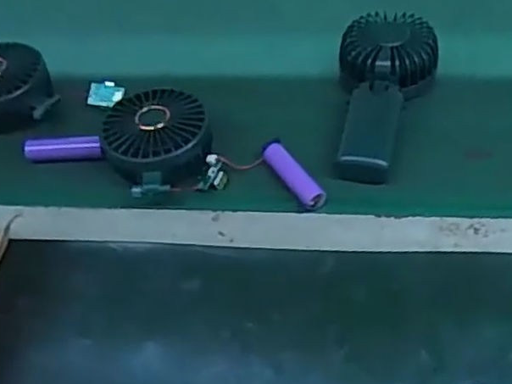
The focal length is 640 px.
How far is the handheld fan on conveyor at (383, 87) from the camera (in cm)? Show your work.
Endpoints: (384, 12), (377, 184)
True size: about 14.6 cm
Size in the image = sqrt((384 - 377)^2 + (184 - 12)^2) = 172 px
Depth = focal length * true size / size in the image = 640 * 14.6 / 172 = 54.3 cm
